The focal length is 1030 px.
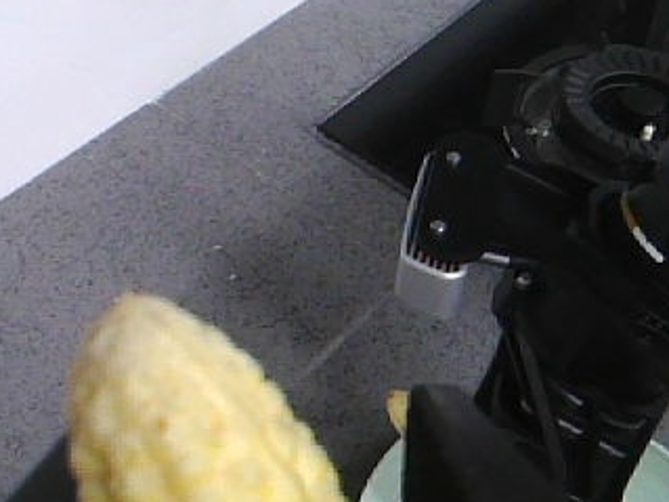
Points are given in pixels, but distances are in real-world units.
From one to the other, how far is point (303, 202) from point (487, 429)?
0.587m

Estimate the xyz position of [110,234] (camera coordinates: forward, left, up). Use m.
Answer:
(0.655, 0.143, 0.011)

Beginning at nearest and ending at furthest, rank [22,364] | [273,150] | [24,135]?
1. [22,364]
2. [24,135]
3. [273,150]

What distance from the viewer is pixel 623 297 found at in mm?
379

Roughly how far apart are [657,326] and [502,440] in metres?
0.293

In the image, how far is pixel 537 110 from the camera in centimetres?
73.4

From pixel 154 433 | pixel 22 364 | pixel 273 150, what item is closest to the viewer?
pixel 154 433

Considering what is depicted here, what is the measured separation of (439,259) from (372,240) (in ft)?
0.912

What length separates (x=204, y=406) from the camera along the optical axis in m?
0.090

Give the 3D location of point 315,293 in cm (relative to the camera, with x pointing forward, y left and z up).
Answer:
(64.2, 1.2, -2.6)

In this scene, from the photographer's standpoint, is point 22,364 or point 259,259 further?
point 259,259

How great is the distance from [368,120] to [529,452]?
371mm

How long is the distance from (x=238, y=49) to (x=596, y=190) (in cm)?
44.8

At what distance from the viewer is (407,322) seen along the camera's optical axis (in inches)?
24.86

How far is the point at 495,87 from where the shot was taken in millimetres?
704

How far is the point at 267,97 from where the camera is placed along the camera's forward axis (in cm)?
75.1

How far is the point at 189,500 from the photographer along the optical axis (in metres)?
0.088

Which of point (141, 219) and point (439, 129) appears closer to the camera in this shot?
point (141, 219)

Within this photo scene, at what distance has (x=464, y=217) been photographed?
1.269 feet

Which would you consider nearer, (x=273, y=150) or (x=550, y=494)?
(x=550, y=494)

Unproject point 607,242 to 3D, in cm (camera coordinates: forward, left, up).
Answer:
(38.0, -9.7, 0.3)

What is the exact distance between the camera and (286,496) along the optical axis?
8.9 cm
